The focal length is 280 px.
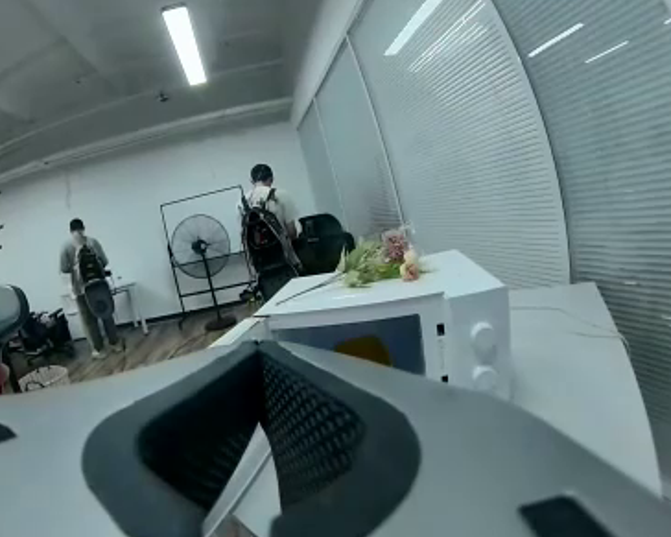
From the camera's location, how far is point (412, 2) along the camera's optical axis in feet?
2.892

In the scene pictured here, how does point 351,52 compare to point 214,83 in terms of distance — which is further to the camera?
point 214,83

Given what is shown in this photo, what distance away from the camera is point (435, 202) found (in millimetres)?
1417

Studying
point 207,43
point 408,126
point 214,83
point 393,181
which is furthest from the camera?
point 214,83

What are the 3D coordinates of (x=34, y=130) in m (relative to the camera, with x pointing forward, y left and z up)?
(2.036, 4.016, 1.759)

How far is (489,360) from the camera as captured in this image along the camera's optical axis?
0.409 m

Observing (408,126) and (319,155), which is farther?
(319,155)

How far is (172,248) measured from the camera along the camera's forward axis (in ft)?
9.734

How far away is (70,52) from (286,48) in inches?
94.18

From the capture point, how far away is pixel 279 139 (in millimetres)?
3355

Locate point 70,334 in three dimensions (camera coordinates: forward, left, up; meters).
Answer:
(2.903, 3.689, -1.175)

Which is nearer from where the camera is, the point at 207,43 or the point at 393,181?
the point at 393,181

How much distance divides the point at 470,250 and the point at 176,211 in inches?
127.90

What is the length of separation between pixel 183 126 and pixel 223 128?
570 millimetres

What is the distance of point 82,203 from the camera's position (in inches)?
109.28

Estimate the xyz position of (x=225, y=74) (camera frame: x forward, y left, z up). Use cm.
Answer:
(246.5, 114.1, 216.8)

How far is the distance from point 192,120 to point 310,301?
324.0cm

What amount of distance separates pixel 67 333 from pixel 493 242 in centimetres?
475.8

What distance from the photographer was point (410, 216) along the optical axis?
1.698 metres

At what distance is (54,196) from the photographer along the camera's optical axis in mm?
2625

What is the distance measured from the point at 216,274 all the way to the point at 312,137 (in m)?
2.000

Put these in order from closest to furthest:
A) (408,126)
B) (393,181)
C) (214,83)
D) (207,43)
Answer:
(408,126)
(393,181)
(207,43)
(214,83)

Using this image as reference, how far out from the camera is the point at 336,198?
9.232 feet
